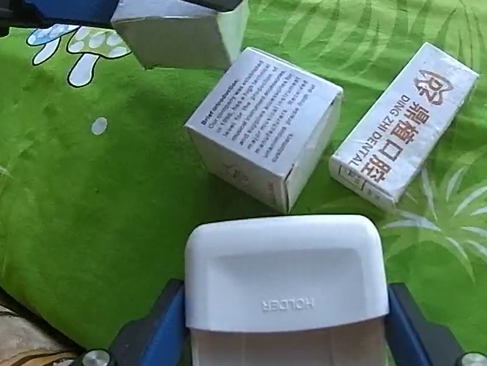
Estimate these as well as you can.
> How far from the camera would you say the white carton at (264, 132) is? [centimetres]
12.0 cm.
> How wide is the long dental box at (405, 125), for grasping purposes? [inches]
1.2 in.
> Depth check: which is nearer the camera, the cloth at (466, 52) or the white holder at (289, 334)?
The white holder.
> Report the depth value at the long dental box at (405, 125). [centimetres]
14.4 cm.
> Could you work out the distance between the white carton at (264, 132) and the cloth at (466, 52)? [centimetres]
13.1 cm.
